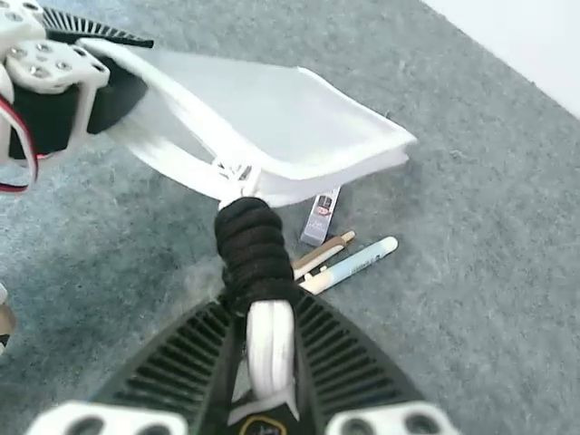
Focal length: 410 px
Prompt: If you measured from the camera, how much farther would the surface at (451, 47) be than the pencil near (322, 252)?
(a) 43.2 cm
(b) 18.6 cm
(c) 12.2 cm
(d) 28.4 cm
Response: (b) 18.6 cm

Prompt: Quick one: how much further out is the surface at (447, 381) than the surface at (149, 364)?
(a) 20.7 cm
(b) 36.4 cm
Response: (a) 20.7 cm

Prompt: what is distance of the surface at (246, 256) to the camera
(a) 7.3 cm
(b) 11.6 cm
Response: (b) 11.6 cm

Prompt: Which sits in front relative to the camera, the surface at (430, 351) or the surface at (369, 413)?
(a) the surface at (430, 351)
(b) the surface at (369, 413)
Response: (b) the surface at (369, 413)

